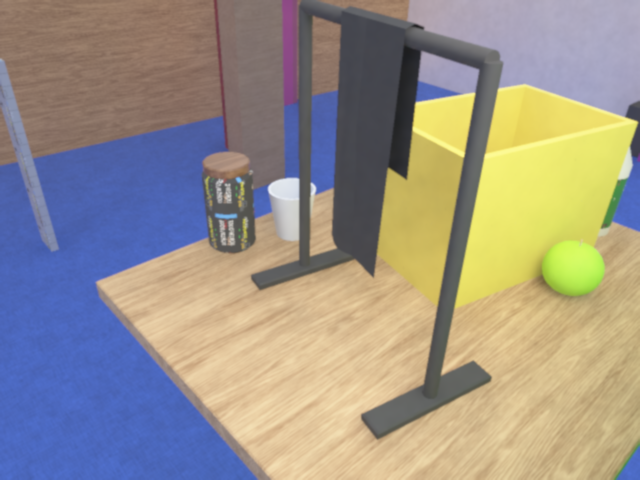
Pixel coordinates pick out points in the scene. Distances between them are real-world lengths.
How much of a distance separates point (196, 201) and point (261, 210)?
14.25 inches

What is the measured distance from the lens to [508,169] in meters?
0.63

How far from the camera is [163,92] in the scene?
3.57 metres

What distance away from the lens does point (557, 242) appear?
768 millimetres

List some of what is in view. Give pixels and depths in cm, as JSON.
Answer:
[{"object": "jar", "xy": [229, 202], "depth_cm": 76.9}]

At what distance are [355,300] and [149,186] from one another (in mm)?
2445

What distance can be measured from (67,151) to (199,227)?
134.7cm

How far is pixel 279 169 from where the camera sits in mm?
2984

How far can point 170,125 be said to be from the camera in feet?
12.15

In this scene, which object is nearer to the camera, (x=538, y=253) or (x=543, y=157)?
(x=543, y=157)

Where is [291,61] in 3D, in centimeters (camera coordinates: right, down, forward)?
(-21.7, -136.2, 402.6)

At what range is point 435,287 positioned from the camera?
2.344ft

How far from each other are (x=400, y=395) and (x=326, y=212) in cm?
43.2

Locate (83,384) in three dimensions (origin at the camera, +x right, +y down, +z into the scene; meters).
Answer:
(-0.769, 0.470, 1.717)

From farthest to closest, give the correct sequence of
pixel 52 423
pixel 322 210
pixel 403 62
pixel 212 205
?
1. pixel 52 423
2. pixel 322 210
3. pixel 212 205
4. pixel 403 62

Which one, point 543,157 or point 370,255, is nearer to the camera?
point 370,255

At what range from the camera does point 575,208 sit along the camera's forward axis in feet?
2.45

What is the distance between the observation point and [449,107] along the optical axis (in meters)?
0.80
